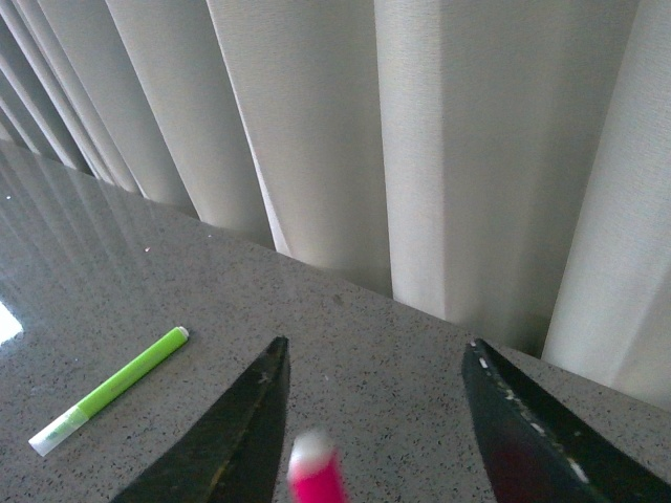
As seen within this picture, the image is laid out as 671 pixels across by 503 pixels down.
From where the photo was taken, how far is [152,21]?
36.8cm

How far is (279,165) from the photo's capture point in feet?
1.321

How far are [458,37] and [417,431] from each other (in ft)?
0.805

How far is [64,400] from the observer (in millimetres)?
348

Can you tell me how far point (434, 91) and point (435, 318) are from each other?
197mm

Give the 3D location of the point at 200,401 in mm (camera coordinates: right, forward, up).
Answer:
(-107, 330, -115)

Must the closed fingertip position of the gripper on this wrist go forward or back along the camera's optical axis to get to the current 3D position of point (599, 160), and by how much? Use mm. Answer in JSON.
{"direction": "forward", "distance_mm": 126}

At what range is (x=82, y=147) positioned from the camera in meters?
0.648

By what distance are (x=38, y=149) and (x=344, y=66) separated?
0.791 meters

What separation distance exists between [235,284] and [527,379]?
39.6 cm

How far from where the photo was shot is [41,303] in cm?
46.8

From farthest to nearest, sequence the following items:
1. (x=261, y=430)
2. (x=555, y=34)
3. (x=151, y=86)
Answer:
(x=151, y=86), (x=555, y=34), (x=261, y=430)

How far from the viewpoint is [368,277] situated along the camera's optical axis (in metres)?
0.453

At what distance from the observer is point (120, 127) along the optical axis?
522mm

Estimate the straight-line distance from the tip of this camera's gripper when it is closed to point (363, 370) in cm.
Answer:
24.1

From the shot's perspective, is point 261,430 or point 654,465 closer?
point 261,430

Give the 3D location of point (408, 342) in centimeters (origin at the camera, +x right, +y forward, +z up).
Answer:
(6.1, 34.9, -7.2)

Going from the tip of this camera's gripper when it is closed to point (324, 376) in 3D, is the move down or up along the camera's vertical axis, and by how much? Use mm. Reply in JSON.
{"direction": "down", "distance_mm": 73}

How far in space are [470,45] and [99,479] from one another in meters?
0.368

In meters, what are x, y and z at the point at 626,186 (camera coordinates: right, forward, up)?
(0.145, 0.207, 0.035)

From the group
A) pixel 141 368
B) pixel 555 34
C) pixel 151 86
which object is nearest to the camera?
pixel 555 34

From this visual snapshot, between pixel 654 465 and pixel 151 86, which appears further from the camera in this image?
pixel 151 86

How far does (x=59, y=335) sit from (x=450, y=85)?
0.427 metres

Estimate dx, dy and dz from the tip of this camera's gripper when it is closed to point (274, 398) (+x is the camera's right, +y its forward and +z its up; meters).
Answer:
(-0.020, -0.019, -0.005)

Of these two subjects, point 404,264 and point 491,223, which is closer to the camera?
point 491,223

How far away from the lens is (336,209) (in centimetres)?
42.4

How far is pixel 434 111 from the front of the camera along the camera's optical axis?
249 millimetres
